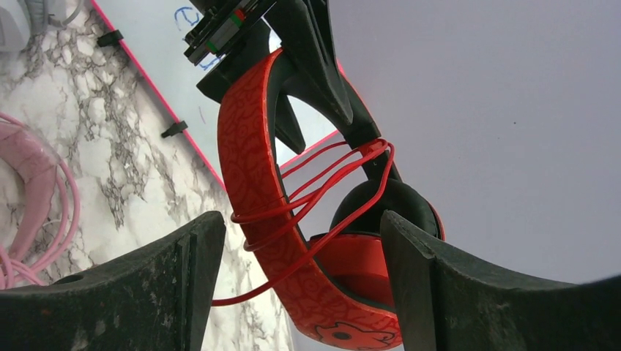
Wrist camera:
**Question:** Which of these is nearer to the robot's fingertips: the pink headphones at <28, 155> or the red-and-black headphones at <330, 283>?
A) the red-and-black headphones
B) the pink headphones
**Answer:** A) the red-and-black headphones

**Question:** Does reaching the tiny red monster logo at <341, 336> mean moving the hand left or right?
A) right
B) left
**Answer:** A) right

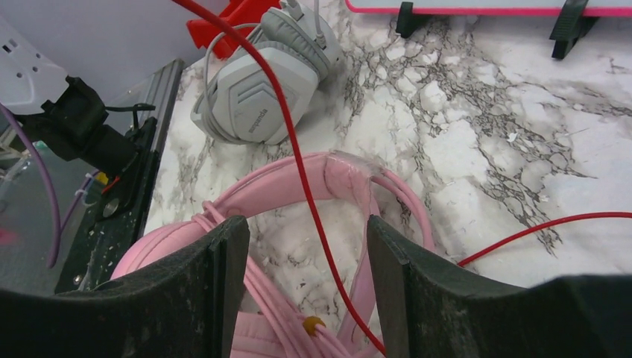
**Question:** Does reaching the pink headphones at <270, 335> mean moving the hand left or right?
A) right
B) left
**Answer:** B) left

